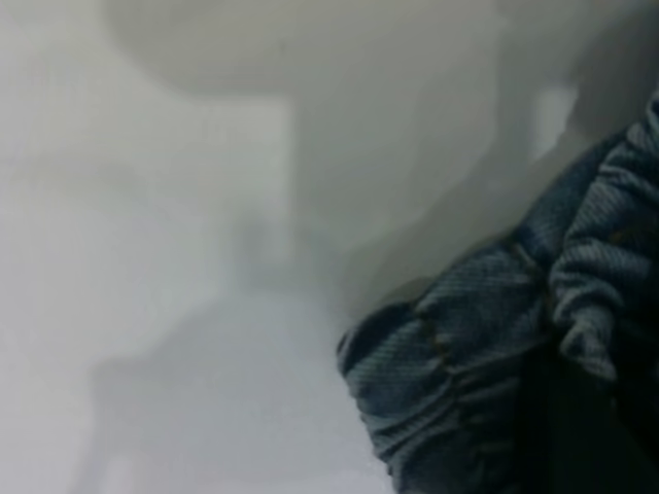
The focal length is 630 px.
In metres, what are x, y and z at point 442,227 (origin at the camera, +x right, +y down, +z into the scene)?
(0.022, -0.005, 0.133)

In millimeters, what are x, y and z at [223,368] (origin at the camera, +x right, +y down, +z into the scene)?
(-25, 26, 140)

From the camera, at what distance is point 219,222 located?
13.2cm

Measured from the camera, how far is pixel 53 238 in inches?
5.13

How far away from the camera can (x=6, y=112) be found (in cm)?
12.3

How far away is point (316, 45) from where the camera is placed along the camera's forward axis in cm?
12.3

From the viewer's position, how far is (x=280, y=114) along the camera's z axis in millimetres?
127

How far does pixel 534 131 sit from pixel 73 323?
104 mm

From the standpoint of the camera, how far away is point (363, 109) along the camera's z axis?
4.92 inches

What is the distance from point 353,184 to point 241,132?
25mm

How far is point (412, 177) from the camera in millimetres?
129

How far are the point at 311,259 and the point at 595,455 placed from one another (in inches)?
2.67

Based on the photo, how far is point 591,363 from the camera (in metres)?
0.113

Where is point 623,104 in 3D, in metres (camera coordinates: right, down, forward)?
(0.059, -0.031, 0.131)

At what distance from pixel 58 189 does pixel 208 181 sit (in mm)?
30

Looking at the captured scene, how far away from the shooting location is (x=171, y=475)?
0.475 feet

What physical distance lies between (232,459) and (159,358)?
0.029 meters

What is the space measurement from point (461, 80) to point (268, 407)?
0.268ft
